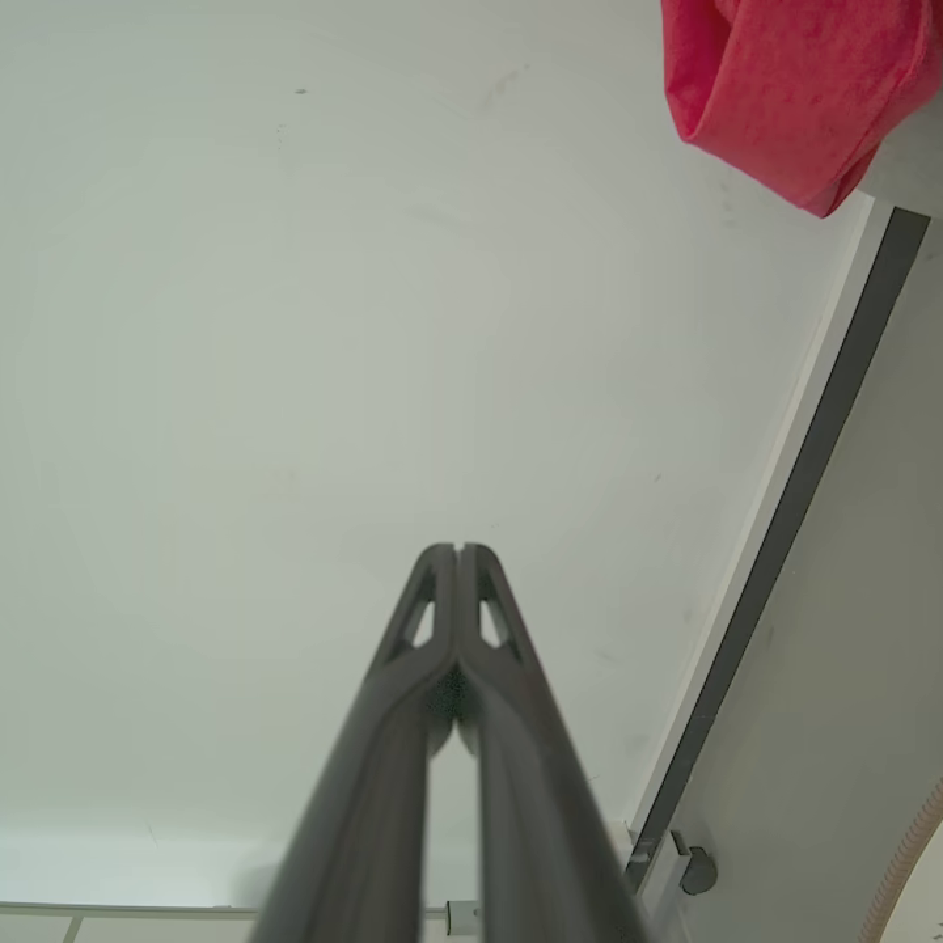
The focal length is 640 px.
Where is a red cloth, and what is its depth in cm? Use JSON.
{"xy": [796, 73], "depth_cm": 18.1}
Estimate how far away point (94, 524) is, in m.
0.714
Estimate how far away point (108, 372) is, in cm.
62.8
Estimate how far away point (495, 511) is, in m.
0.740
